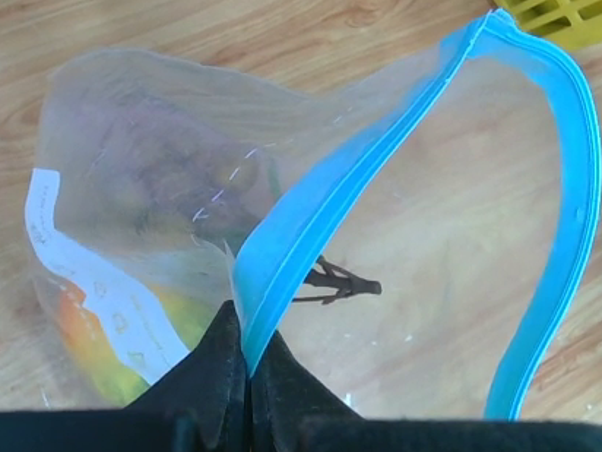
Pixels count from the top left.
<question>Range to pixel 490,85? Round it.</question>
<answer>Roughly 18 inches.</answer>
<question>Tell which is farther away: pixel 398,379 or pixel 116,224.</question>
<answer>Pixel 398,379.</answer>
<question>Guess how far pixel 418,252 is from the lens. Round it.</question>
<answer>Roughly 16 inches.</answer>
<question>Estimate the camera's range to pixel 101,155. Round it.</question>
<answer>Roughly 13 inches.</answer>
